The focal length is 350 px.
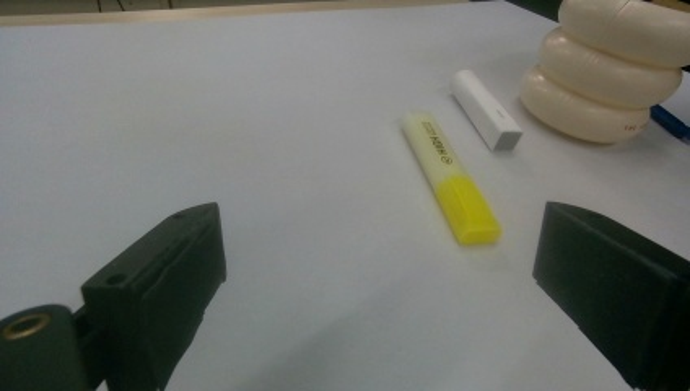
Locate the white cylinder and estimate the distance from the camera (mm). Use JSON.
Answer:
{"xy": [487, 108], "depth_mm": 269}

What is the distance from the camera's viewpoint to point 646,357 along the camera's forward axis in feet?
0.205

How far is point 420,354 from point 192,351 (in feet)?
0.298

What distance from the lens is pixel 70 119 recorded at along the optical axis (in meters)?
0.225

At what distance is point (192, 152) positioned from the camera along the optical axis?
219 millimetres

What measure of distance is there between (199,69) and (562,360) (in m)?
0.313

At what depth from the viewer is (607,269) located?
0.070 m

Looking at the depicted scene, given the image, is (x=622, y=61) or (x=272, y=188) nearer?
(x=272, y=188)

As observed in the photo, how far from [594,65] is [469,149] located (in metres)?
0.105

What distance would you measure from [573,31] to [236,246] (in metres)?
0.271

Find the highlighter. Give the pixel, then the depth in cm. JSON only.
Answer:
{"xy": [449, 176], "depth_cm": 21.1}

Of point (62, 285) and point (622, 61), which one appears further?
point (622, 61)

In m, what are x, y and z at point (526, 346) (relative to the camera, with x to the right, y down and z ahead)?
(0.079, 0.066, 0.154)

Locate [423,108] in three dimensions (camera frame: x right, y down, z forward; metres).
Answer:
(0.066, -0.073, 0.295)

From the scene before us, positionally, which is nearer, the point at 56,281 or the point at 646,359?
the point at 646,359

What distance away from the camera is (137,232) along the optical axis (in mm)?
171

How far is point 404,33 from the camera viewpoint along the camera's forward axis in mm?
421

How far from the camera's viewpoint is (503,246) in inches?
7.66

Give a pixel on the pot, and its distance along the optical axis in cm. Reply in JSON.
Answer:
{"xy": [607, 74], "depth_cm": 24.8}

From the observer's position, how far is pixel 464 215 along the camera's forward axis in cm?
18.9
